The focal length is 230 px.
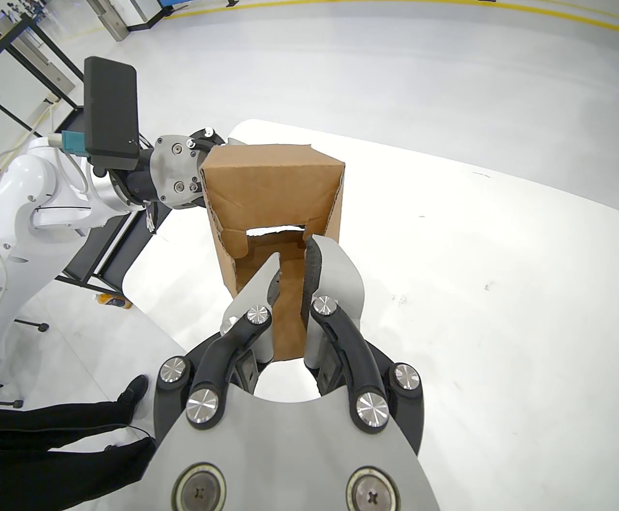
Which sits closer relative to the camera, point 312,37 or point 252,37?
point 312,37

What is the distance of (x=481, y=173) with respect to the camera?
0.43 metres

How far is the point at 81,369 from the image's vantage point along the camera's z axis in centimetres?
131.7

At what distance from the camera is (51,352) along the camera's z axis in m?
1.43

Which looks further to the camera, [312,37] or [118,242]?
[312,37]

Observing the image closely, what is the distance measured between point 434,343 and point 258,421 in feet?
1.28

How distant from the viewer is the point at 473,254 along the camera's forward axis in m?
0.38

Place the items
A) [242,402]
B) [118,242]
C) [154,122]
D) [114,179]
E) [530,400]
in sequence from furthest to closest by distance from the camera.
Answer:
1. [154,122]
2. [118,242]
3. [530,400]
4. [114,179]
5. [242,402]

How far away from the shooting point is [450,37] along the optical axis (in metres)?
1.50

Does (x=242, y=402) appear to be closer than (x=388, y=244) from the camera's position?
Yes

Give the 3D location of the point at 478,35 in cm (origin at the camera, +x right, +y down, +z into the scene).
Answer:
(138.7, -159.9, 144.2)

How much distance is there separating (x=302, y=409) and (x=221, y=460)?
0.02 meters

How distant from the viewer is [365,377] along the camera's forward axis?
0.218 feet

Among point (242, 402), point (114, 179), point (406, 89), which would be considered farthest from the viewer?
point (406, 89)

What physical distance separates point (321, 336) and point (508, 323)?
1.362ft

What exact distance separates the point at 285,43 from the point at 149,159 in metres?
2.59

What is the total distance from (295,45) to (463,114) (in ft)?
5.32

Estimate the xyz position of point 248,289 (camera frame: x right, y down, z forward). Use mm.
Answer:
(-19, 16, 106)

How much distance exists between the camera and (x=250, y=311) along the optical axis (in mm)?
90

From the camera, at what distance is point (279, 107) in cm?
172.6

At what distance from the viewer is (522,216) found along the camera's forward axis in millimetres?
378

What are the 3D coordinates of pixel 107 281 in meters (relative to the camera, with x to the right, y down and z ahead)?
(-0.932, 0.136, 1.197)

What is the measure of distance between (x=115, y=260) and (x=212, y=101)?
5.265ft
